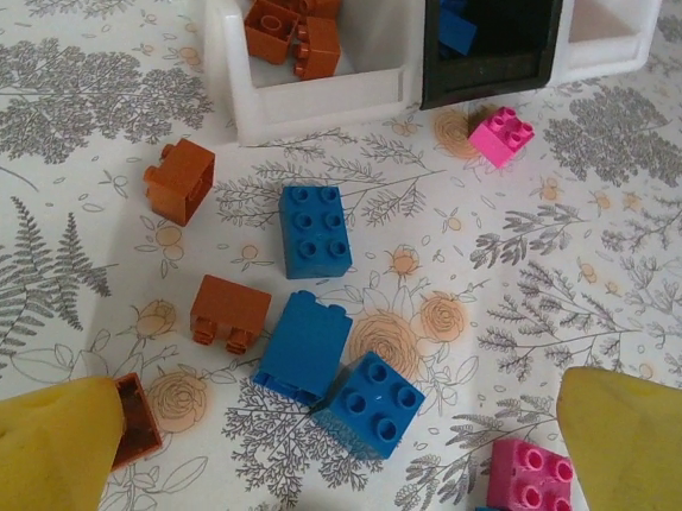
Question: Suppose you trimmed away the left half of the picture. Would most of the dark brown lego at (x=228, y=311) remain?
Answer: no

Question: If the photo were rotated 180 degrees, which side would the dark brown lego at (x=228, y=311) end up on, right or left?
Answer: right

